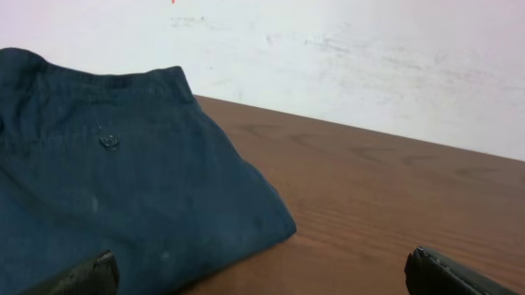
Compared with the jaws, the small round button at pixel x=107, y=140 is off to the left.
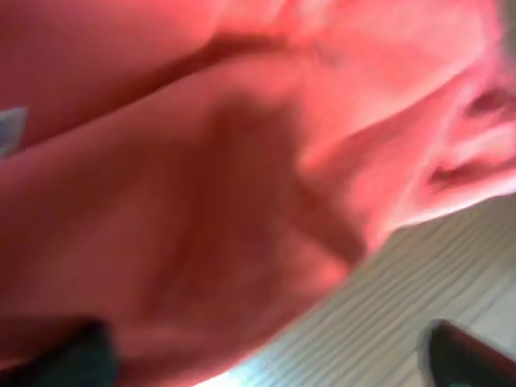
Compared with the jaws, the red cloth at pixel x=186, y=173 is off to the left.
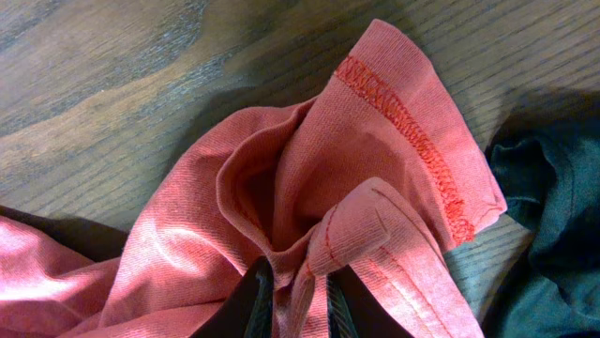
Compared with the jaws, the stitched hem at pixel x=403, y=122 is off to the right.
